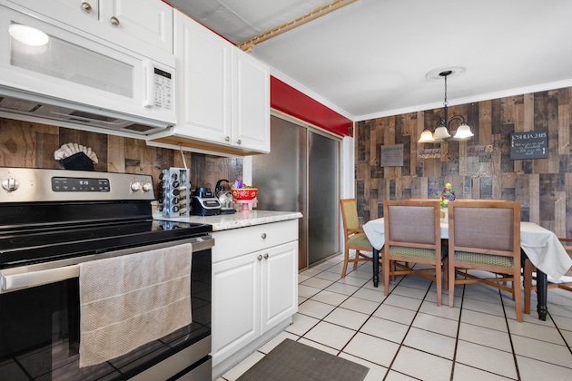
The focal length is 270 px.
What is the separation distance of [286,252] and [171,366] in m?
1.01

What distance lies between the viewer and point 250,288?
168 cm

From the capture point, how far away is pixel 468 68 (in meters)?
3.06

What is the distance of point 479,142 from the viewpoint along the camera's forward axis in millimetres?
3903

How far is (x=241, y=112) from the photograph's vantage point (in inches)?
80.4

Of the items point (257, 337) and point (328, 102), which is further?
point (328, 102)

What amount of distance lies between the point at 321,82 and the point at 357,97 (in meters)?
0.81

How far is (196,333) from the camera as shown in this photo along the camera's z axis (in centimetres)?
131

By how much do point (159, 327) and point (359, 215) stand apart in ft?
13.6

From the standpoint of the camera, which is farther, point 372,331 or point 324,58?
point 324,58

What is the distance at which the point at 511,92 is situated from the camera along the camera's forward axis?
371 centimetres

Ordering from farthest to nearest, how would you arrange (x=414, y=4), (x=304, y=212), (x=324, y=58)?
(x=304, y=212), (x=324, y=58), (x=414, y=4)

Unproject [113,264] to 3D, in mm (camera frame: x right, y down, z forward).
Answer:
(-606, 261, 961)

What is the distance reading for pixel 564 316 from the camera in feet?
7.34

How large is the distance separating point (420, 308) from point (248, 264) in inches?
67.3

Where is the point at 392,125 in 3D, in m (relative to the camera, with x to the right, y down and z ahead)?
(1.80, -1.09, 4.58)

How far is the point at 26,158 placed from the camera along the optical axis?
1332mm

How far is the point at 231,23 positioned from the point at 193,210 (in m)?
1.58

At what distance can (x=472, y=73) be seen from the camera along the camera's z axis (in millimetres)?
3194

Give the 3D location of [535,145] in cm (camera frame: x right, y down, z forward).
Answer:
(327, -59, 356)

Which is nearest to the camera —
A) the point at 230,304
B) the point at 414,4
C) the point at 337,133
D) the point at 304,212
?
the point at 230,304

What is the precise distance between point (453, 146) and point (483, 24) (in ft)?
7.06

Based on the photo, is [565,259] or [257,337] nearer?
[257,337]
